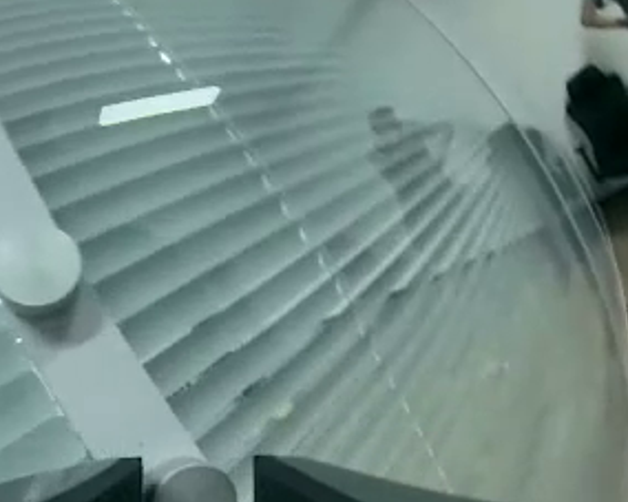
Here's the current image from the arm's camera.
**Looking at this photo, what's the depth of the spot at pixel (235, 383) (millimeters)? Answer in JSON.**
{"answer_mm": 155}

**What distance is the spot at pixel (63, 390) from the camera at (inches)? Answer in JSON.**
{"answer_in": 3.2}

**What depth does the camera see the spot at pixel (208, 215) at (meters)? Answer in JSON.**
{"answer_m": 0.190}

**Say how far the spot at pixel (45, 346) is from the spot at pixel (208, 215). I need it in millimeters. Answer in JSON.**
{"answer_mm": 123}

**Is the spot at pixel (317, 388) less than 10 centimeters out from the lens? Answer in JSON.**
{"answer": false}

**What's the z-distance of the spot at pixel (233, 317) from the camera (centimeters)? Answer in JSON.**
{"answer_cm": 17.1}

